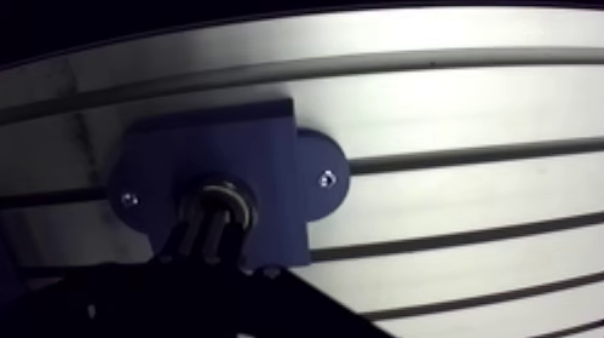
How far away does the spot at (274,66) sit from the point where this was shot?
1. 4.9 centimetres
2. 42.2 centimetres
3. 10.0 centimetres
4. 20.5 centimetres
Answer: 4
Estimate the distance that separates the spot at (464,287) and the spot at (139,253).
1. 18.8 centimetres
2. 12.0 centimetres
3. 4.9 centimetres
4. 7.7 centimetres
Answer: 1
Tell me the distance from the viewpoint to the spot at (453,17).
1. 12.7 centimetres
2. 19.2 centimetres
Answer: 2
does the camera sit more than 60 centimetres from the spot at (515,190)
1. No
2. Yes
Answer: 1
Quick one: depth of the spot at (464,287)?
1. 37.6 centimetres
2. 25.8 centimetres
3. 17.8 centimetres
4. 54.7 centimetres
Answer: 2
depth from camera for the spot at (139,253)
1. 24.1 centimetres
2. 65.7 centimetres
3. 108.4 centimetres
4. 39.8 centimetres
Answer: 1
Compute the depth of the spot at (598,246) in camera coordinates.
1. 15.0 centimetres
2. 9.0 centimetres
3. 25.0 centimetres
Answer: 3
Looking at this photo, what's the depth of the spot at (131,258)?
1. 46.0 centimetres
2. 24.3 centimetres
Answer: 2
